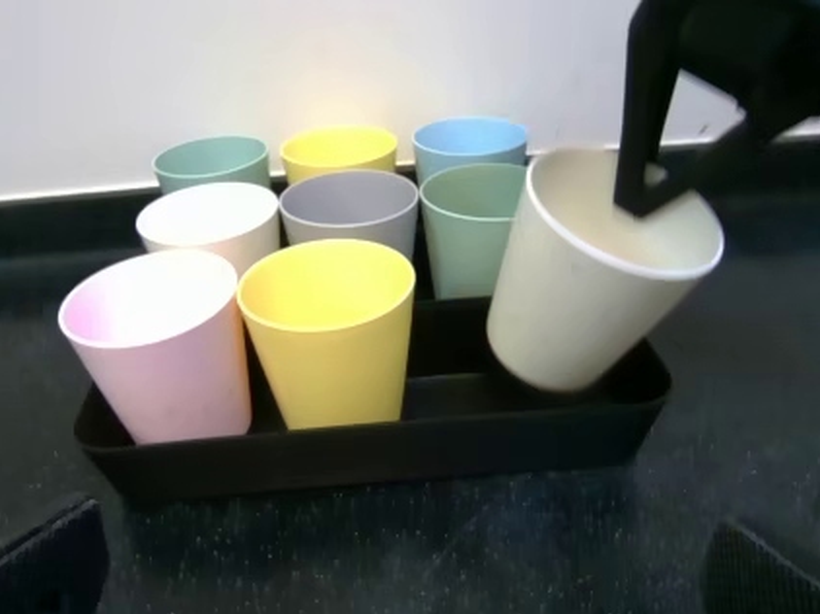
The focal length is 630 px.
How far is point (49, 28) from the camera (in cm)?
41.2
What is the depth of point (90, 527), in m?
0.094
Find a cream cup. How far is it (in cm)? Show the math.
Location: (599, 272)
Opposite edges: (510, 236), (665, 315)
Apparent size = sqrt((665 - 510)^2 + (315 - 236)^2) = 174 px
True size ≈ 6.5 cm
Distance from the camera = focal length * true size / apparent size = 630 * 6.5 / 174 = 23.5 cm
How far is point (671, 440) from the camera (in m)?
0.301
